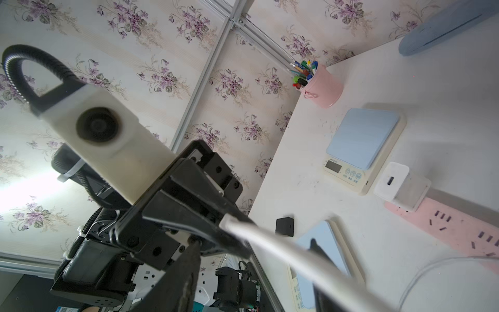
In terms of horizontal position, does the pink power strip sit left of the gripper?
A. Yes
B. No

B. No

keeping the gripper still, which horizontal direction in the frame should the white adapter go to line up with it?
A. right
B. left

B. left

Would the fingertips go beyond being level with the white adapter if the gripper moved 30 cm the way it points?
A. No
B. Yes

B. Yes

